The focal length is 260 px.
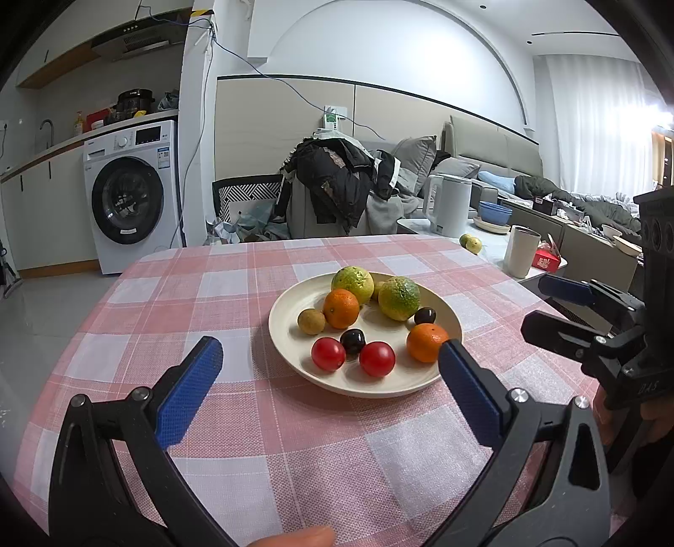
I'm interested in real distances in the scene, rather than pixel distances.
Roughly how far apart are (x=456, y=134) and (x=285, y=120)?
150.7 cm

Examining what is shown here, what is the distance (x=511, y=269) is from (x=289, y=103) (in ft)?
5.676

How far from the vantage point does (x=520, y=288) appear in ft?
1.198

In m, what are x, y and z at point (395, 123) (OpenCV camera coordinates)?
(0.545, -1.159, 1.874)

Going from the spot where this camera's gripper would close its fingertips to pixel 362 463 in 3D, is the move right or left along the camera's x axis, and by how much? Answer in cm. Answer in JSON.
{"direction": "right", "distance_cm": 2.3}

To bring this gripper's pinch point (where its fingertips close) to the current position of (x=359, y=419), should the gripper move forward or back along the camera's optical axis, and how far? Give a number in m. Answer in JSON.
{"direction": "forward", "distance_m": 0.043}

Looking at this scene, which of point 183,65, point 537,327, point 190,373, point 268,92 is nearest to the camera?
point 190,373

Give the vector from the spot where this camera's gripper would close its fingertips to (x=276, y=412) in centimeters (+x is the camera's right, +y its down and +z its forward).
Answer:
(-4.1, 8.1, 4.5)

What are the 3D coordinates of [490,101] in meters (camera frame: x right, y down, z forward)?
(1.798, -1.820, 2.048)

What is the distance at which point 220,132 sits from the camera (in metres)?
1.541

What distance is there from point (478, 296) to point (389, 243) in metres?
0.231

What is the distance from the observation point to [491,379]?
0.239 ft

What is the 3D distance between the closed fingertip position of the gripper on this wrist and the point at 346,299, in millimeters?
128

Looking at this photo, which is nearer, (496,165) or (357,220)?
(357,220)

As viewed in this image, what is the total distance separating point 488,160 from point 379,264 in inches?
99.38

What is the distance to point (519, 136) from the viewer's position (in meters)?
2.289

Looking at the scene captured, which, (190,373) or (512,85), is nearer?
(190,373)

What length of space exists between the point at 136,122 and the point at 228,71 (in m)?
0.817

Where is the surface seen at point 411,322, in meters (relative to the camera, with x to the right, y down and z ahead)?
(0.094, 0.067, 0.281)

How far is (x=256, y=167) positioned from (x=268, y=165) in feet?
0.304

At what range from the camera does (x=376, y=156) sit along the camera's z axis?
4.801 feet

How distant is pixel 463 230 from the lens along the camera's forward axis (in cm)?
89.6

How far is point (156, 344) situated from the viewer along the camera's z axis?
22.4cm

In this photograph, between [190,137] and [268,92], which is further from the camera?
[268,92]

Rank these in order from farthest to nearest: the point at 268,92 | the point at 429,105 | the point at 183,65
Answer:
the point at 429,105, the point at 268,92, the point at 183,65

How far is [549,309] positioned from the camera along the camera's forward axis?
0.300 m

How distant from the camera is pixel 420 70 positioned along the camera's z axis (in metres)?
1.736
